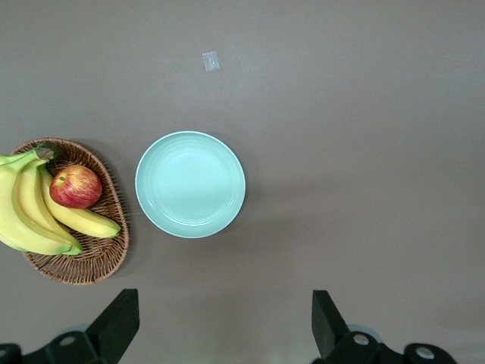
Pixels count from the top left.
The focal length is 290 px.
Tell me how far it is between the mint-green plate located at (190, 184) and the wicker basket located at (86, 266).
26.2 cm
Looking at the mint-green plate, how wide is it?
19.9 cm
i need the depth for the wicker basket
56.7 cm
